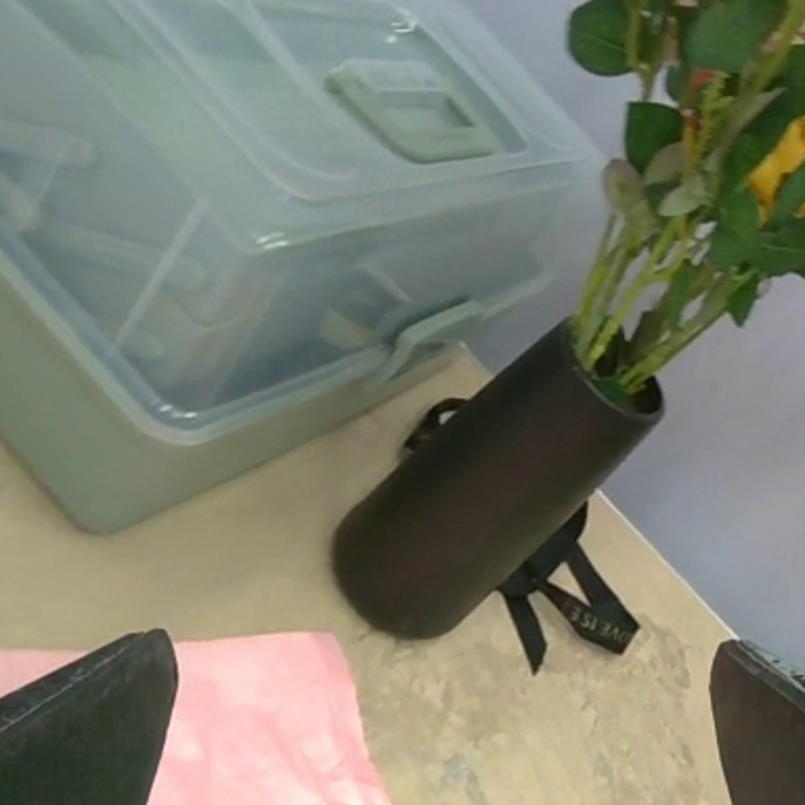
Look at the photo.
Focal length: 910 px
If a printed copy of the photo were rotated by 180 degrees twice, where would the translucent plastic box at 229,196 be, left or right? left
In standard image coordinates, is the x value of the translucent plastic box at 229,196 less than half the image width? yes
